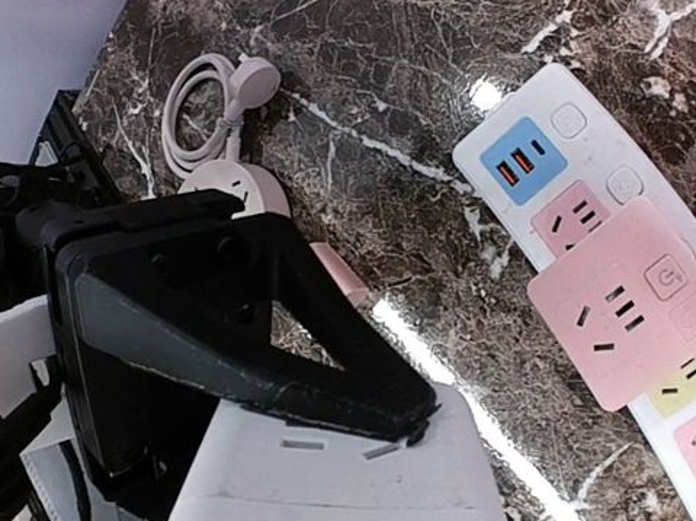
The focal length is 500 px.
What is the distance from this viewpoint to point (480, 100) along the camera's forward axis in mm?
275

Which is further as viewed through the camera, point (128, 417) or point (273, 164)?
point (273, 164)

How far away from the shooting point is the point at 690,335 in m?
0.144

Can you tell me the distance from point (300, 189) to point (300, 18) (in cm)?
13.4

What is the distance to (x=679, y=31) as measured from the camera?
0.212 m

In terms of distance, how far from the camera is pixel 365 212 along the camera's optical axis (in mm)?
314

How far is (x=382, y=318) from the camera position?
307 mm

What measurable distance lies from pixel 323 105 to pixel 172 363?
0.880 feet

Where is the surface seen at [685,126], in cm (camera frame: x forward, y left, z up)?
(21.5, -17.6, 7.2)

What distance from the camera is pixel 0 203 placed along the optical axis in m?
0.197

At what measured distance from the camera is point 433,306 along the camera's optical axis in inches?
11.40

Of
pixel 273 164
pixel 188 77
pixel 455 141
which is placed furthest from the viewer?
pixel 188 77

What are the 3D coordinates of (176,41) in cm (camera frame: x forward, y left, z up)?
(41.9, 15.9, 20.7)

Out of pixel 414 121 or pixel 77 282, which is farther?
pixel 414 121

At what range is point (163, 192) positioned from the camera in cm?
42.0

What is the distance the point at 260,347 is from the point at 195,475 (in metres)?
0.029

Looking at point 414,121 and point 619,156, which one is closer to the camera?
point 619,156

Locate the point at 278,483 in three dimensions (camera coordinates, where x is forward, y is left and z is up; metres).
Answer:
(0.074, 0.011, -0.036)

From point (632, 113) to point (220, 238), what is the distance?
0.735 ft

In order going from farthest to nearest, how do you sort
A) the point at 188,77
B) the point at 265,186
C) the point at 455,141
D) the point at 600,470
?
the point at 188,77, the point at 265,186, the point at 455,141, the point at 600,470

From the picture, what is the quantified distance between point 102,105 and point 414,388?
519 mm

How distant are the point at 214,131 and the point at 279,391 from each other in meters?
0.302

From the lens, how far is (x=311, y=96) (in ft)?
1.106
